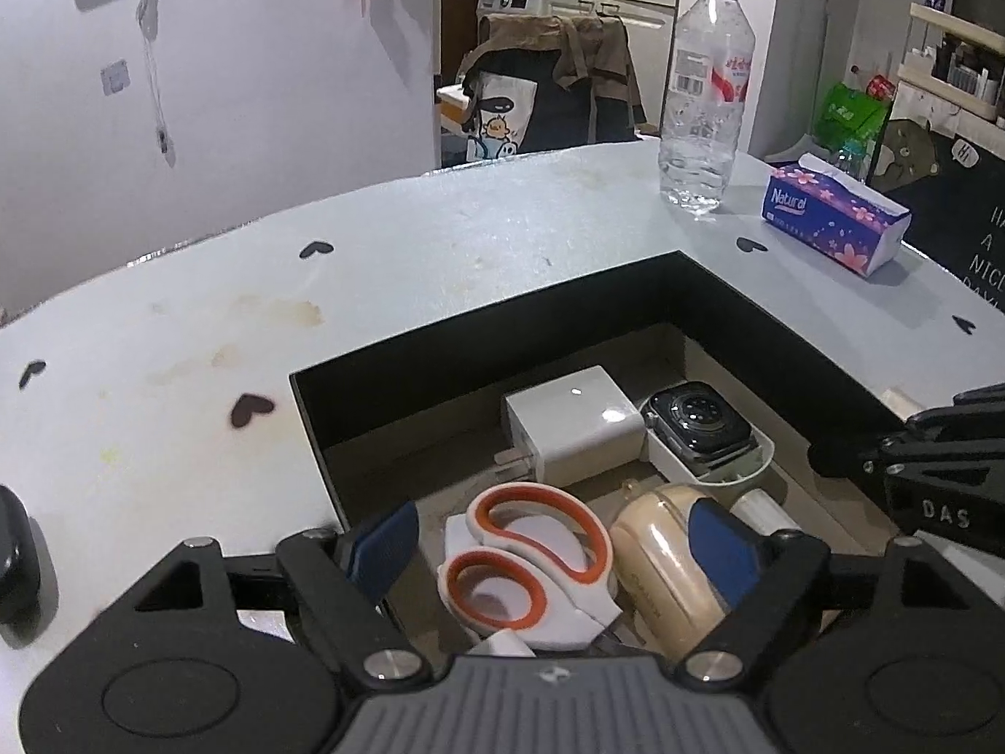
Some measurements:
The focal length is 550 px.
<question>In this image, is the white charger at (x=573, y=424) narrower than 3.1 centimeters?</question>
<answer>no</answer>
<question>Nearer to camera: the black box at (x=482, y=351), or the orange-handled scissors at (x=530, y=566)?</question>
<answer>orange-handled scissors</answer>
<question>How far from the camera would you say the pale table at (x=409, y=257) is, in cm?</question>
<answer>37.9</answer>
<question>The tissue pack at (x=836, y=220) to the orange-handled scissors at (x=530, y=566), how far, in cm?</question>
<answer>38.8</answer>
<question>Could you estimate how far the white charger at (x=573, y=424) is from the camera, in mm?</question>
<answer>229</answer>
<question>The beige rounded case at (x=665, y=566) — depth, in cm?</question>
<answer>16.7</answer>
